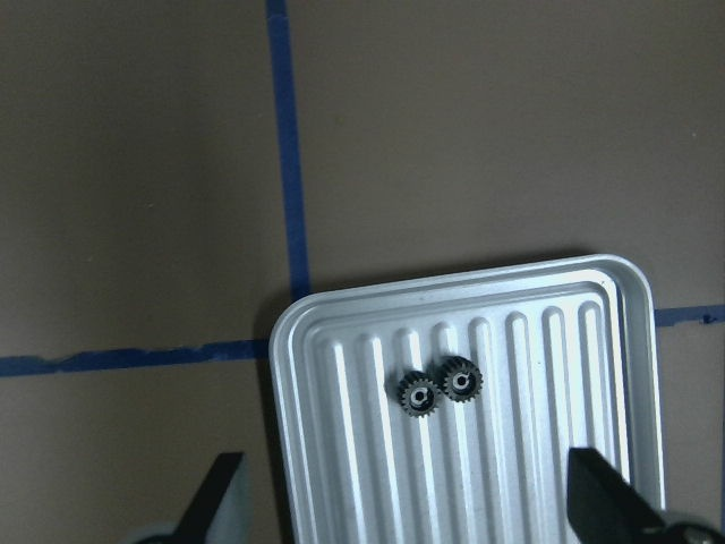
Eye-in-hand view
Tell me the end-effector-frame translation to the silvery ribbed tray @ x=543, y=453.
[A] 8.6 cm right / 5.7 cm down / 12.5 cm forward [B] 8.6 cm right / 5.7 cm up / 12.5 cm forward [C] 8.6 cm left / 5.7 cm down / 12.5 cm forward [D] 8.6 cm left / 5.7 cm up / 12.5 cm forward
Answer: [A]
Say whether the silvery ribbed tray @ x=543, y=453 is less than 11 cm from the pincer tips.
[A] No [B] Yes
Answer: [A]
